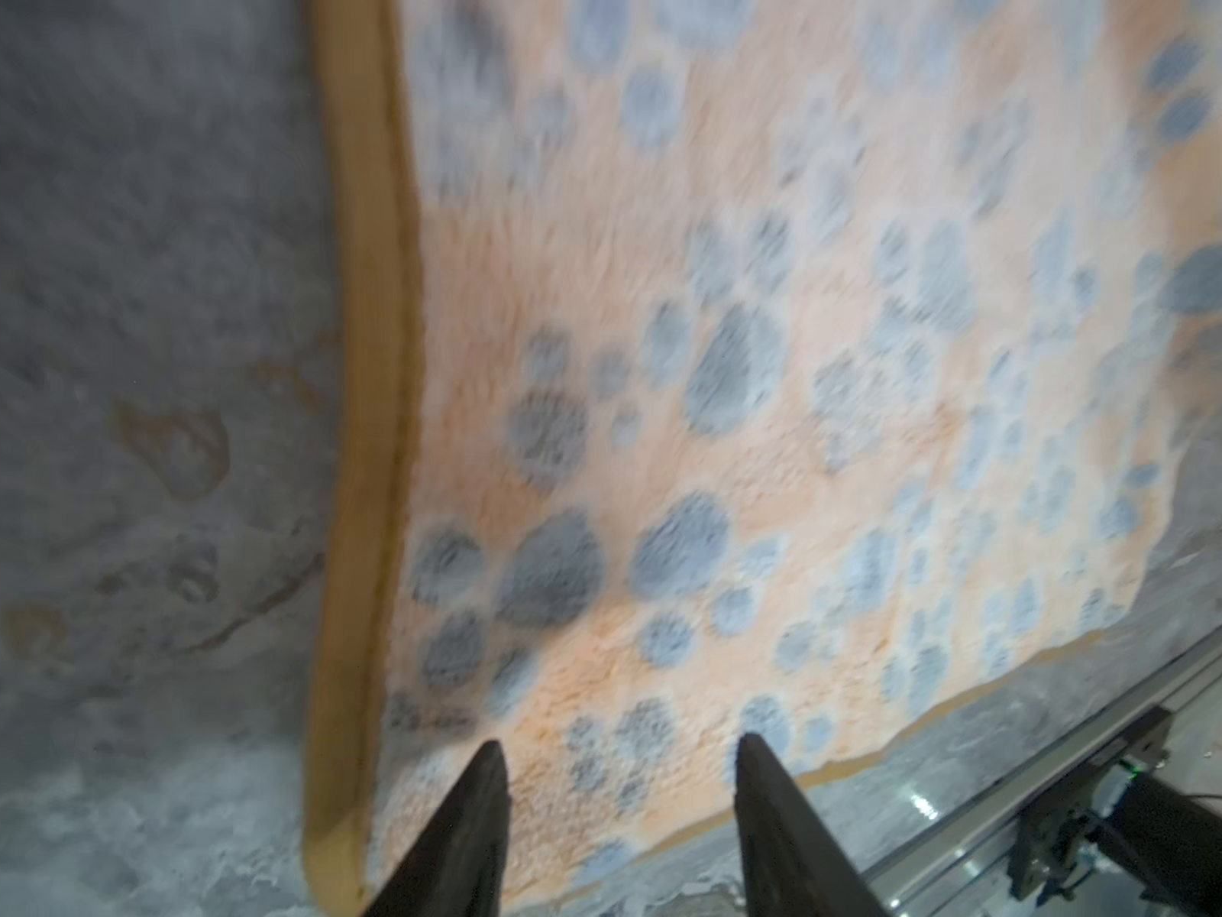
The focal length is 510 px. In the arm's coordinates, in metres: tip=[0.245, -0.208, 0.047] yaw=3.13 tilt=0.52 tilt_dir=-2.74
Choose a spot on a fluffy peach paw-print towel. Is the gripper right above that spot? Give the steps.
Fluffy peach paw-print towel: at (837, 259)
Where the gripper would land: (562, 683)
Error right in the image ≈ 0.064 m
Error up in the image ≈ 0.087 m
Image right, in the arm's axes = (cos(yaw), sin(yaw)) = (cos(3.13), sin(3.13)) = (-1.000, 0.012)
Image up, in the arm's axes = (-sin(yaw), cos(yaw)) = (-0.012, -1.000)
Move = error right × image right + error up × image up = 0.064 × (-1.000, 0.012) + 0.087 × (-0.012, -1.000) = (-0.065, -0.086) m
Target = tip + move = (0.245, -0.208) + (-0.065, -0.086) = (0.180, -0.294) m
Length of the move = √((-0.065)² + (-0.086)²) = 0.108 m
Lined up (within 0.02 m)? 0.108 ≥ 0.02, so no
